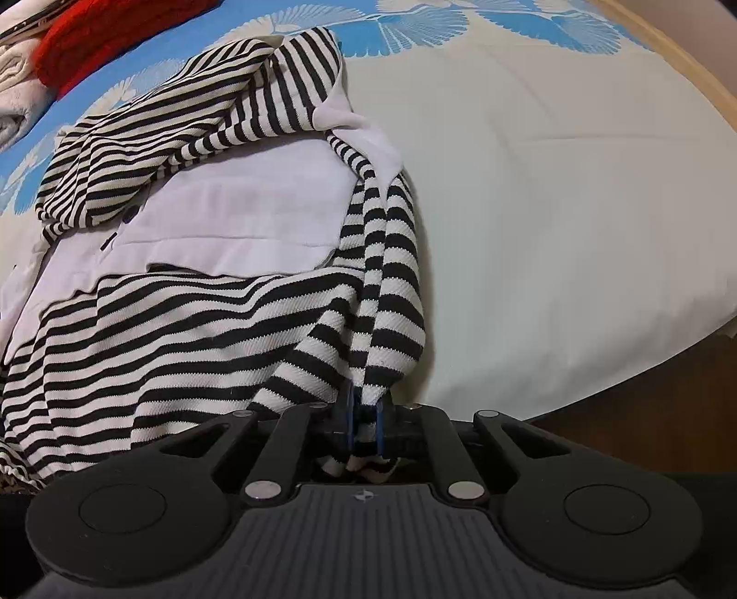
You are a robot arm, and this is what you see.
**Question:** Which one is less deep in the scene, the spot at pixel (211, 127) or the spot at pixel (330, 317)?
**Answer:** Out of the spot at pixel (211, 127) and the spot at pixel (330, 317), closest to the camera is the spot at pixel (330, 317).

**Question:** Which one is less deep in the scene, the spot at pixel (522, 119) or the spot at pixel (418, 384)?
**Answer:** Out of the spot at pixel (522, 119) and the spot at pixel (418, 384), closest to the camera is the spot at pixel (418, 384).

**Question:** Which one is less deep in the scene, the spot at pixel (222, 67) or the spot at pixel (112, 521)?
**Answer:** Out of the spot at pixel (222, 67) and the spot at pixel (112, 521), closest to the camera is the spot at pixel (112, 521).

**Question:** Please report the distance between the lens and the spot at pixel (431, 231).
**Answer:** The camera is separated from the spot at pixel (431, 231) by 8 in.

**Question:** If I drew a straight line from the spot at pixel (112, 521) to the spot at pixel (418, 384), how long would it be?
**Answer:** The real-world distance between the spot at pixel (112, 521) and the spot at pixel (418, 384) is approximately 6 in.

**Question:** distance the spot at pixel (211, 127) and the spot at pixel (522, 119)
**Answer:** From the spot at pixel (211, 127) to the spot at pixel (522, 119) it is 11 in.

